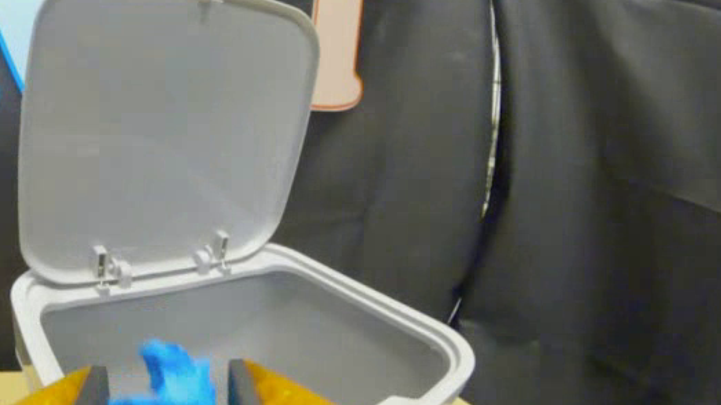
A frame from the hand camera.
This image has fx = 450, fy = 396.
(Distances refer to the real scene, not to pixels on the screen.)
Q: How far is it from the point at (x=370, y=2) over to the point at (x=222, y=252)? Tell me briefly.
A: Straight line: 67.1 centimeters.
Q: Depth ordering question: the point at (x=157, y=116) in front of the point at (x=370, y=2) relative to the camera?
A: yes
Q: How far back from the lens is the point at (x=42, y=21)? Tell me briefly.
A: About 16.4 centimeters from the camera.
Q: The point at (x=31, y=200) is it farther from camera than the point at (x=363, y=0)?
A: no
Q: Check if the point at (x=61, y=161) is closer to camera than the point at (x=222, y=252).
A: yes
